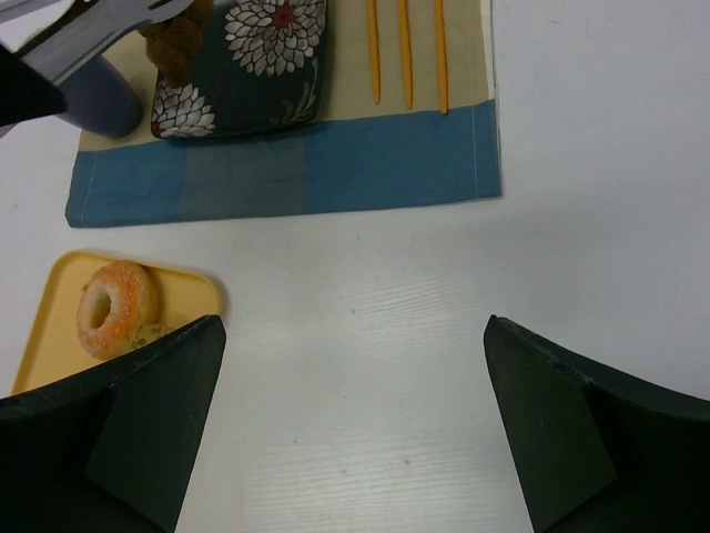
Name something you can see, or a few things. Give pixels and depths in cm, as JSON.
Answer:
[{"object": "bread", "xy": [179, 38], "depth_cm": 33.3}]

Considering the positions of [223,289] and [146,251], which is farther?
[146,251]

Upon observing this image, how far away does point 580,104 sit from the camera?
0.371 metres

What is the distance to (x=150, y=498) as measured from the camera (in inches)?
3.87

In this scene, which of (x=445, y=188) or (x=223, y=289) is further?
(x=223, y=289)

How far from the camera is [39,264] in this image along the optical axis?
19.56 inches

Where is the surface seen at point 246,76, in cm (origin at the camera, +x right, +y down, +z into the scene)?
(-11.0, -20.0, 46.1)

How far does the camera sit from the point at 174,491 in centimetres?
11.1

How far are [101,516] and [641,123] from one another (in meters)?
0.427

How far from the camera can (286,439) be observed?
1.253 ft

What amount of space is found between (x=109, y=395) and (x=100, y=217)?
467 millimetres

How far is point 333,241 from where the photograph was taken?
40.7 cm

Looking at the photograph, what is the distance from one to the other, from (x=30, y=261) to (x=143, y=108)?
0.221m

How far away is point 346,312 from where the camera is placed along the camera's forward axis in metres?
0.390

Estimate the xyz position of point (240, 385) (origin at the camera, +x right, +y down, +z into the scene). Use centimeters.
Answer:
(-10.2, 11.2, 40.3)

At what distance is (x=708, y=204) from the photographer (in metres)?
0.330

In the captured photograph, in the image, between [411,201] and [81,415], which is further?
[411,201]

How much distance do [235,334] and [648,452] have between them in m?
0.384
